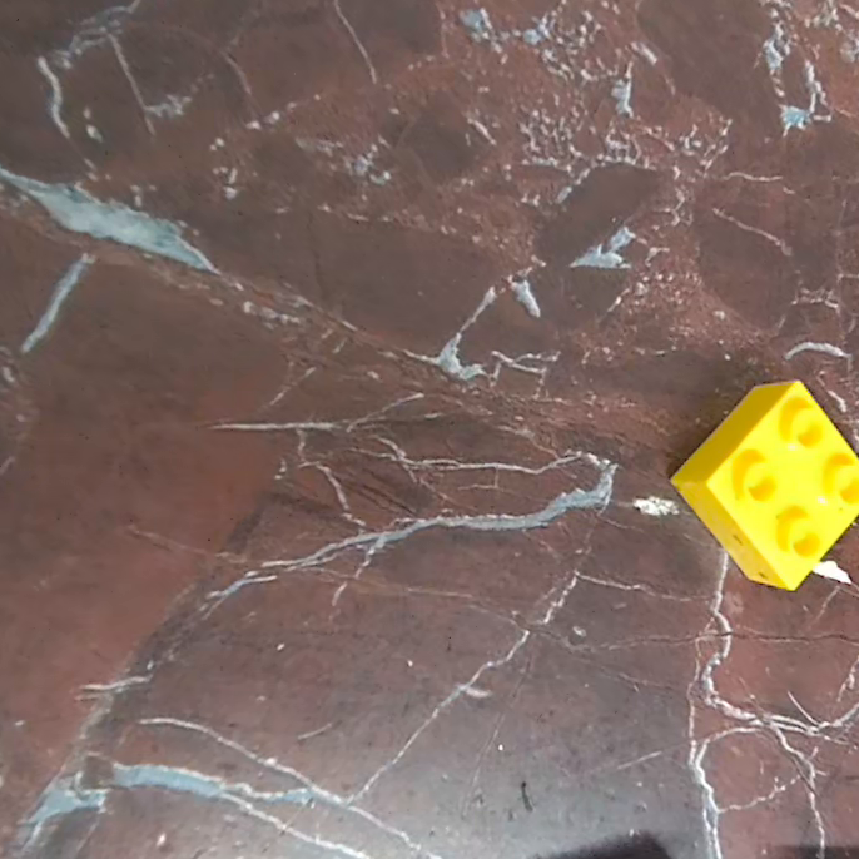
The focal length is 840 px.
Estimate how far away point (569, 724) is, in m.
0.20
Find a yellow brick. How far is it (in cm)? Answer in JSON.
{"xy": [778, 483], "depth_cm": 18.3}
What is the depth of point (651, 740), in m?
0.20
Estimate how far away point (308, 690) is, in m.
0.18
